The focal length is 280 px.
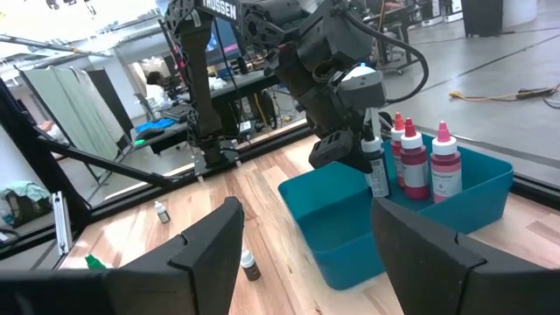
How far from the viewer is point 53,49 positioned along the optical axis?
3938 mm

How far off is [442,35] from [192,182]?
5.76 m

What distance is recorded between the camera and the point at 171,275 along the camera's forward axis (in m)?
0.05

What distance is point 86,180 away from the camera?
154.80 inches

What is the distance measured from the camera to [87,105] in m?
4.01

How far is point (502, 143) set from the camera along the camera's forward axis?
2.02m

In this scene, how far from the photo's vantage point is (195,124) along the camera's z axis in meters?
0.70

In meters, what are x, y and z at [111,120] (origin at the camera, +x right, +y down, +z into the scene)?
(-2.612, -0.596, 4.336)

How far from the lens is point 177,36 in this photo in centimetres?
54.3

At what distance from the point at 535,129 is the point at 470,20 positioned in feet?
11.39

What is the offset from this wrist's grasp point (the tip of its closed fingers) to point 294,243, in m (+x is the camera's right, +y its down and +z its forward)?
(0.010, 0.106, 0.307)

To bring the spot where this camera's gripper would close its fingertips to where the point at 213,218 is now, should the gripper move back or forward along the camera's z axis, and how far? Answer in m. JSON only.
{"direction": "back", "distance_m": 0.024}

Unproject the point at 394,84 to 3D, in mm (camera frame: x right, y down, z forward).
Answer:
(1639, -1076, 4074)

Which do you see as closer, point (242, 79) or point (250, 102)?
point (242, 79)

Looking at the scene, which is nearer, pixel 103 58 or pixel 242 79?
pixel 242 79

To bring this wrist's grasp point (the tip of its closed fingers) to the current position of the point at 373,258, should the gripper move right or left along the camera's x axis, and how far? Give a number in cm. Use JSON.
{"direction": "right", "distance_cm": 9.0}

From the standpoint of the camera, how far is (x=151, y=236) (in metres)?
0.56

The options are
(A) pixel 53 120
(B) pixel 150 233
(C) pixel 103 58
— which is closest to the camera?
(B) pixel 150 233

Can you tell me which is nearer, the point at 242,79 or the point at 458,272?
the point at 458,272

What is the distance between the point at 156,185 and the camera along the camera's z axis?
0.75 metres

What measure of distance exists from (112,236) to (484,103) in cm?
322.1

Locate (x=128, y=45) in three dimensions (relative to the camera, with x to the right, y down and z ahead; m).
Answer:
(-2.312, -1.712, 4.250)

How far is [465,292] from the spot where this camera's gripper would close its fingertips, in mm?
58

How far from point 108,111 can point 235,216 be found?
5023mm

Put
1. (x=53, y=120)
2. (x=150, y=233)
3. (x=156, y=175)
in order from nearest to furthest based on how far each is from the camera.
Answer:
(x=150, y=233) → (x=156, y=175) → (x=53, y=120)

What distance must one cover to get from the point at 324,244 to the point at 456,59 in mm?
4988

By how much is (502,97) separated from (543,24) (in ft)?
8.97
